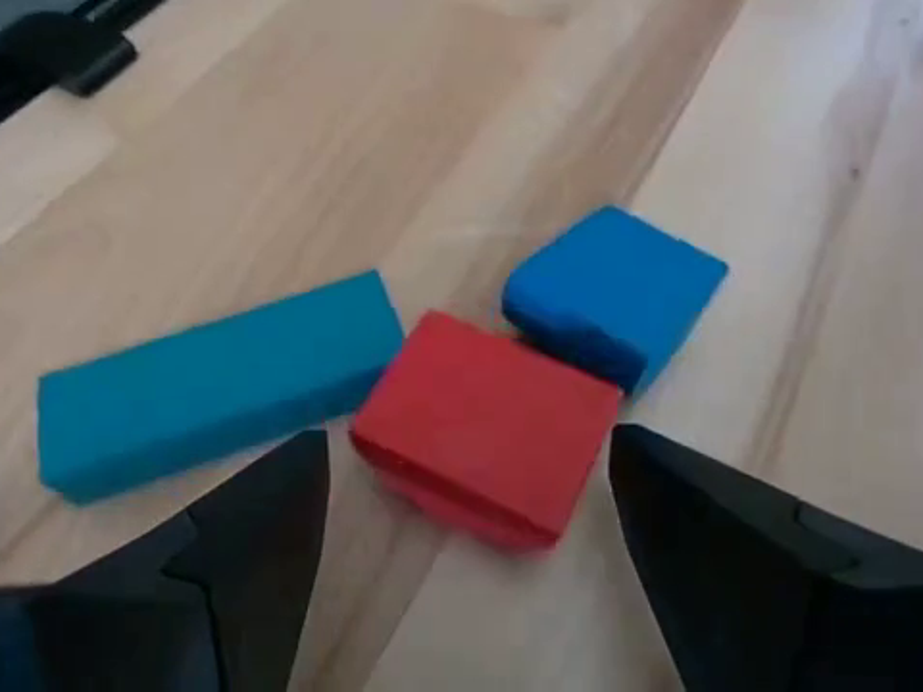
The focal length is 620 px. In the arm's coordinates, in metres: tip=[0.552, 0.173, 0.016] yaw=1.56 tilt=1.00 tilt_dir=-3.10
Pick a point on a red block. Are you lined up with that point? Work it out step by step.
Red block: at (483, 431)
Going straight down, the gripper lands at: (464, 454)
Gap right in the picture: about 0.003 m
Gap up in the picture: about 0.000 m
Picture right, in the arm's axes = (cos(yaw), sin(yaw)) = (cos(1.56), sin(1.56)) = (0.011, 1.000)
Picture up, in the arm's axes = (-sin(yaw), cos(yaw)) = (-1.000, 0.011)
Move = gap right * picture right + gap up * picture up = 0.003 * (0.011, 1.000) + 0.000 * (-1.000, 0.011) = (0.000, 0.003) m
Target = tip + move = (0.552, 0.173) + (0.000, 0.003) = (0.552, 0.176) m
Distance to move = sqrt(0.000^2 + 0.003^2) = 0.003 m
Lined up (within 0.02 m)? 0.003 < 0.02, so yes
